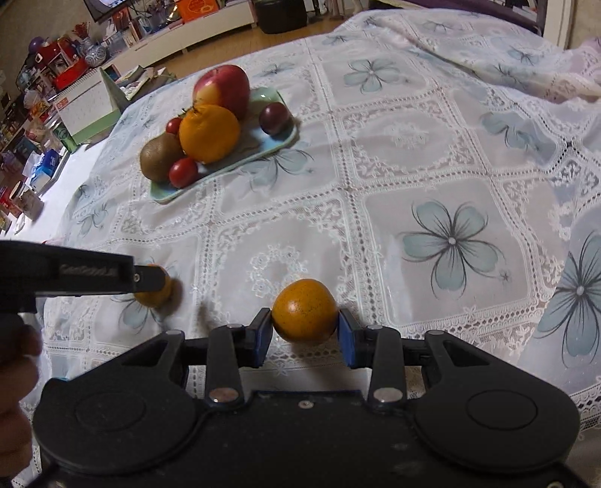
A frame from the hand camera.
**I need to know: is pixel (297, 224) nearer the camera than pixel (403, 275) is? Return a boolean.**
False

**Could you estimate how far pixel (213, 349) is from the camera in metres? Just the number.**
0.078

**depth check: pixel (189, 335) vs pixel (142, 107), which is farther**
pixel (142, 107)

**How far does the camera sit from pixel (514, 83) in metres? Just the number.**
0.266

